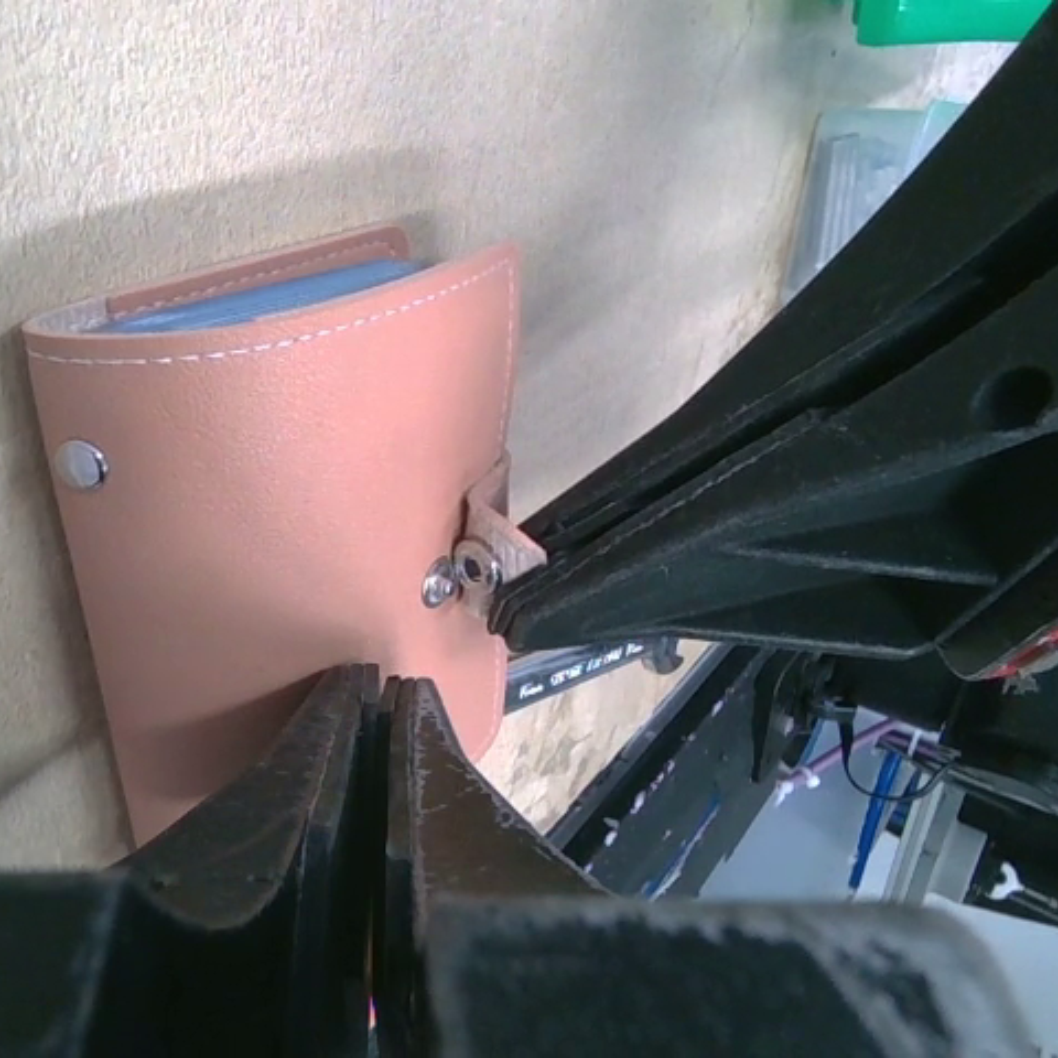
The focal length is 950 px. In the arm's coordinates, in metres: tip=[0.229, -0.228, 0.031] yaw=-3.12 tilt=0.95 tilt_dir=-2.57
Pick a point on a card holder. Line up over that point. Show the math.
Card holder: at (276, 446)
Spot straight below the gripper: (257, 631)
Gap right in the image ≈ -0.018 m
Gap up in the image ≈ 0.044 m
Image right, in the arm's axes = (cos(yaw), sin(yaw)) = (cos(-3.12), sin(-3.12)) = (-1.000, -0.022)
Image up, in the arm's axes = (-sin(yaw), cos(yaw)) = (0.022, -1.000)
Move = gap right × image right + gap up × image up = -0.018 × (-1.000, -0.022) + 0.044 × (0.022, -1.000) = (0.019, -0.044) m
New position = tip + move = (0.229, -0.228) + (0.019, -0.044) = (0.248, -0.272) m
Length of the move = √(0.019² + (-0.044)²) = 0.048 m
Lined up before moving (within 0.02 m)? 0.048 ≥ 0.02, so no
